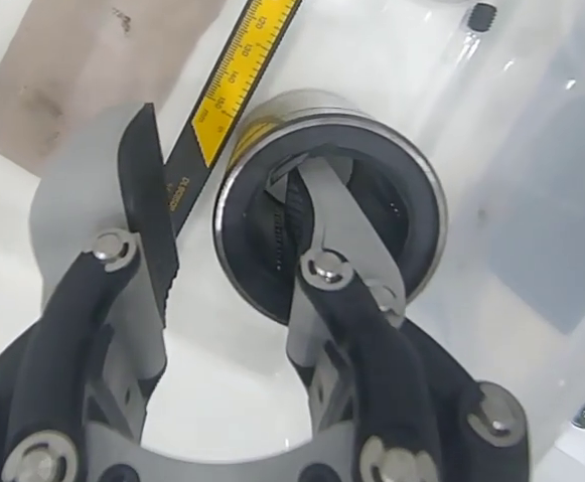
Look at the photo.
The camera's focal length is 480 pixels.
Less than 80 millimetres between the lens and the tiny black screw at pixel (479,20)? Reply YES or NO.
NO
In three-dimensional space, how far apart are point (470,68) and the tiny black screw at pixel (479,20)? (in mm)
approx. 16 millimetres
What is the Euclidean distance between point (279,0) and point (277,59)? (in mm)
approx. 20 millimetres
Which one is closer up, point (552,67) or point (394,310)?
point (394,310)
camera to point (277,59) distance pls
(in mm)
approx. 157 millimetres
Find the distance between point (342,444) and the camera. (in mm)
approx. 72 millimetres
what depth is point (279,0) at
(in mm)
approx. 144 millimetres
